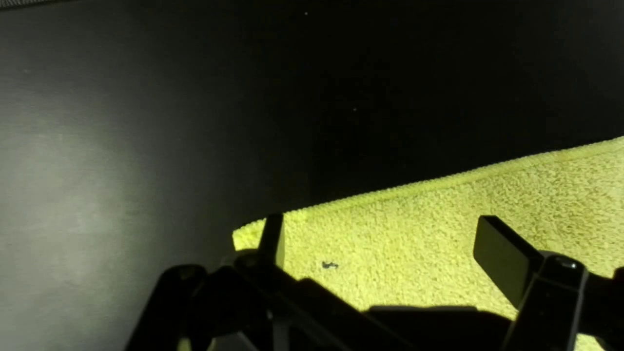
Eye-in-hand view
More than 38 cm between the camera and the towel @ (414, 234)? No
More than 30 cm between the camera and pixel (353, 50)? No
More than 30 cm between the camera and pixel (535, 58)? No
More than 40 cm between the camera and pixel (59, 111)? No
